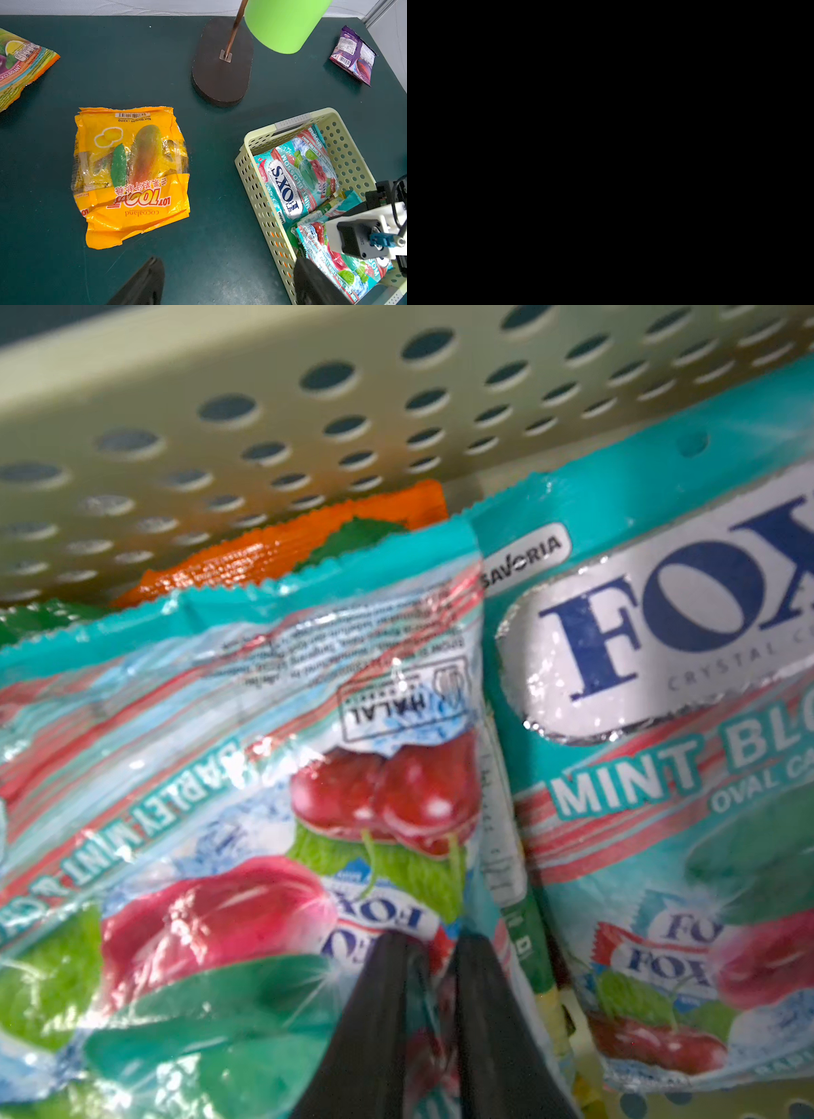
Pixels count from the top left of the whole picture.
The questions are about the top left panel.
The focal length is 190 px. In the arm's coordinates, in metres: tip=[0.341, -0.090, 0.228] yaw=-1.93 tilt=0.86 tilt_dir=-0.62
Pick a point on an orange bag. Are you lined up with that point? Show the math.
Orange bag: at (132, 174)
Where the gripper would land if lowered vertically: (189, 247)
Offset right in the picture: about -0.088 m
Offset up in the picture: about 0.089 m
Picture right, in the arm's axes = (cos(yaw), sin(yaw)) = (cos(-1.93), sin(-1.93)) = (-0.352, -0.936)
Picture up, in the arm's axes = (-sin(yaw), cos(yaw)) = (0.936, -0.352)
Move = offset right * picture right + offset up * picture up = -0.088 * (-0.352, -0.936) + 0.089 * (0.936, -0.352) = (0.114, 0.051) m
New position = tip + move = (0.341, -0.090) + (0.114, 0.051) = (0.455, -0.039) m
Distance to move = sqrt(0.114^2 + 0.051^2) = 0.125 m
Lined up (within 0.02 m)? 0.125 >= 0.02, so no
